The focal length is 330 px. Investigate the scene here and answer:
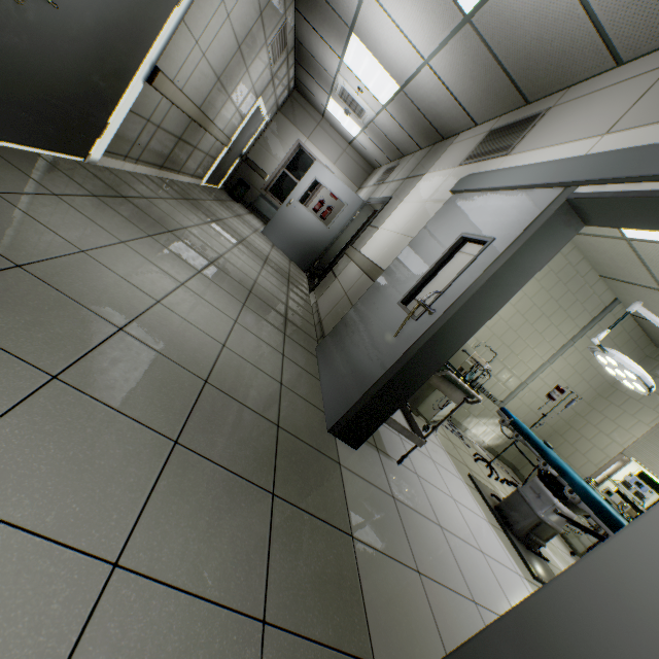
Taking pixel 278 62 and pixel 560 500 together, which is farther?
pixel 278 62

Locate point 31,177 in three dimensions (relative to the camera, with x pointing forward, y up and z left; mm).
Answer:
(2260, 1042, 2044)

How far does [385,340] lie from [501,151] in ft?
7.28

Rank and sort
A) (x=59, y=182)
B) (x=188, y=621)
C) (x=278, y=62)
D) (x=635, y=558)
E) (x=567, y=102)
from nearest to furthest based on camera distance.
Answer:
(x=635, y=558), (x=188, y=621), (x=59, y=182), (x=567, y=102), (x=278, y=62)

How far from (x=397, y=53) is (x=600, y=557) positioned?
5286 millimetres

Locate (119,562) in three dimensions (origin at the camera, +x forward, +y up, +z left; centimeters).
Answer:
(92, -65, 58)

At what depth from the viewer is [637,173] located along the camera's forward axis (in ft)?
4.83

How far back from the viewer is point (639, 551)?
2.63 feet

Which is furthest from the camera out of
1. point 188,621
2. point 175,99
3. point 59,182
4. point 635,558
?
point 175,99

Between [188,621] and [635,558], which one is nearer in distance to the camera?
[635,558]

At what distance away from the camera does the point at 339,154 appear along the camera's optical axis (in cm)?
957

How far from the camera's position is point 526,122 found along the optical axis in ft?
10.1

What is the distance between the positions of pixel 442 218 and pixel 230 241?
316cm

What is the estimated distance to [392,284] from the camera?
305cm

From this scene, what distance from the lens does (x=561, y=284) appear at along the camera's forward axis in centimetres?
513

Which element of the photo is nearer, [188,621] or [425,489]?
[188,621]

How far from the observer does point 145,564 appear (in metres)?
0.95

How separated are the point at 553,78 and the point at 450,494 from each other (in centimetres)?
382

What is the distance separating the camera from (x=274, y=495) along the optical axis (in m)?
1.52

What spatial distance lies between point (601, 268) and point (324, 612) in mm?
5772

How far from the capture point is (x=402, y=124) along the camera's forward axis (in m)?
5.80

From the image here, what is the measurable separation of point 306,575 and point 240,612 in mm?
343

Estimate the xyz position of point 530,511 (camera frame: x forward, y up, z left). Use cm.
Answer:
(330, -182, -202)
